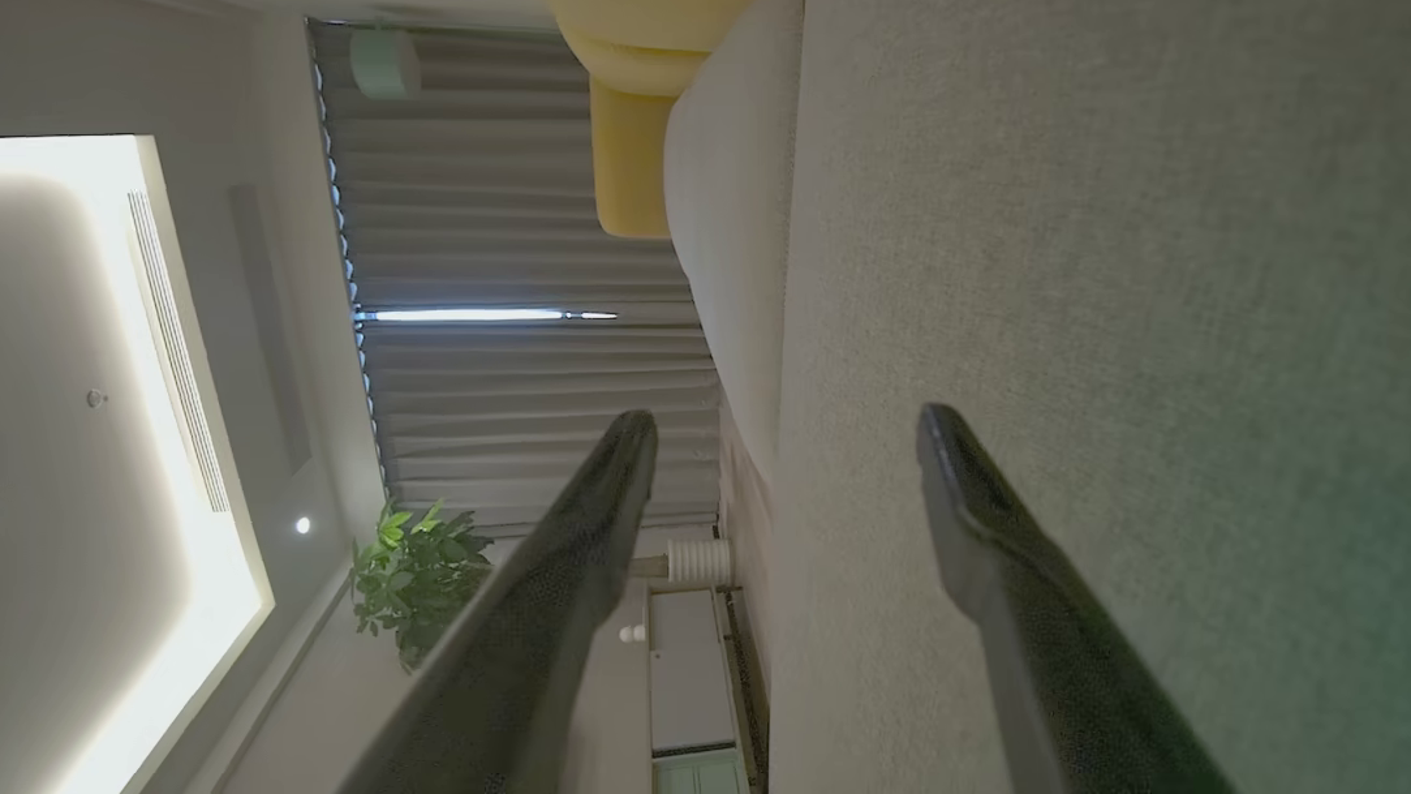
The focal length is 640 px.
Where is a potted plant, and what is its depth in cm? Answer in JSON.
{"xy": [420, 570], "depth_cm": 308.6}
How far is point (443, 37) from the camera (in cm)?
306.6
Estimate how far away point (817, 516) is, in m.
0.315
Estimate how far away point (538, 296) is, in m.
3.567
